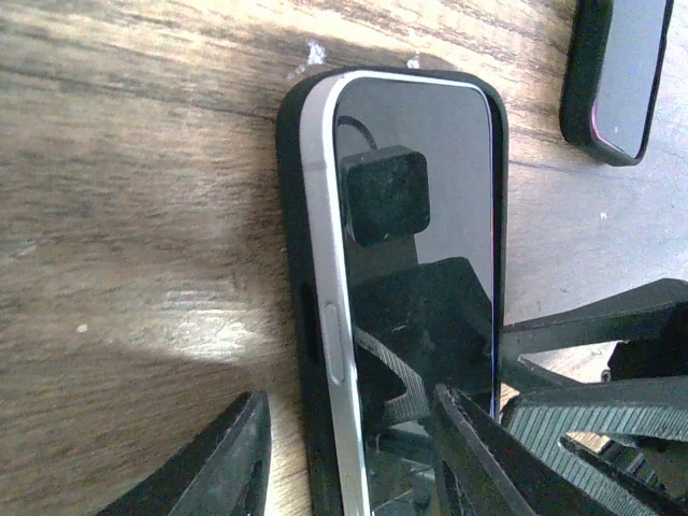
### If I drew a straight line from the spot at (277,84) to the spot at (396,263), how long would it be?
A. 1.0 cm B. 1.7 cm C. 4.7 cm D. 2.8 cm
C. 4.7 cm

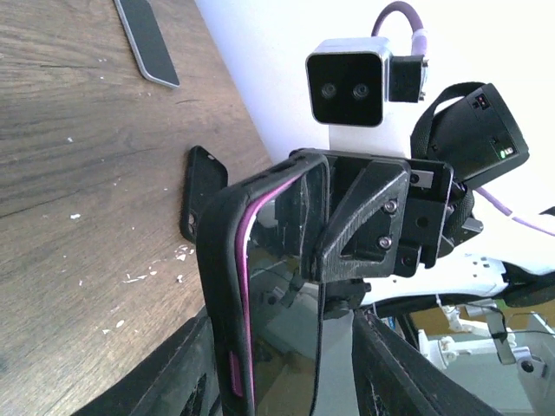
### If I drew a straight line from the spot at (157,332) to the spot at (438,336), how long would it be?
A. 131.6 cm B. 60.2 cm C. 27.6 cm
A. 131.6 cm

